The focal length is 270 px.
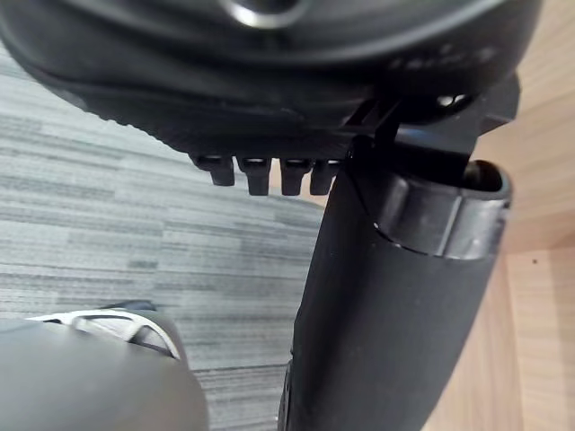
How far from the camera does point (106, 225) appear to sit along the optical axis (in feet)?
1.704

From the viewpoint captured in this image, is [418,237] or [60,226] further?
[60,226]

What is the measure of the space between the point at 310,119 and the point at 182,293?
1.856 ft

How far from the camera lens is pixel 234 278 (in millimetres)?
590

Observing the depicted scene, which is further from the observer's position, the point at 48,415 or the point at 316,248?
the point at 48,415

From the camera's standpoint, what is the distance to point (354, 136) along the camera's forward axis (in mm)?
64

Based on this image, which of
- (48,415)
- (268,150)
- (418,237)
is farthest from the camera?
(48,415)

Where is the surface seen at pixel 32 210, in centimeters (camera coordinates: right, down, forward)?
(-48.2, -3.4, 48.2)

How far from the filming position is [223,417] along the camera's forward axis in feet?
1.757

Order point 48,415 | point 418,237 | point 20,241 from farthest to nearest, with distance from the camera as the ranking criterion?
point 20,241 → point 48,415 → point 418,237

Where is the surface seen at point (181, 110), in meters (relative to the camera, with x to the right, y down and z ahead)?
(-0.024, -0.024, 0.054)

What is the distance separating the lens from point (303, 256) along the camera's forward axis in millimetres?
662

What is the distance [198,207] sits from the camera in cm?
58.7

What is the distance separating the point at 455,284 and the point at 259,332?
1.956 ft

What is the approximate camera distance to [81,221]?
1.661ft

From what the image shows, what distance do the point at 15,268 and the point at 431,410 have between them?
65.8 cm

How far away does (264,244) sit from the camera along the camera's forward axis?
2.065 ft

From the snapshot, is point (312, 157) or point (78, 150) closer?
point (312, 157)

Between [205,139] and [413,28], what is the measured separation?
0.186ft

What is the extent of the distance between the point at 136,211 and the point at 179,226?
8.5cm

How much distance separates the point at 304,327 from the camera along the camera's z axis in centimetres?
6.2

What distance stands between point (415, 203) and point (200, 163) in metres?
0.096

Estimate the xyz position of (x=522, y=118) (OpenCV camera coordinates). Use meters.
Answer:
(0.249, -0.124, 0.297)
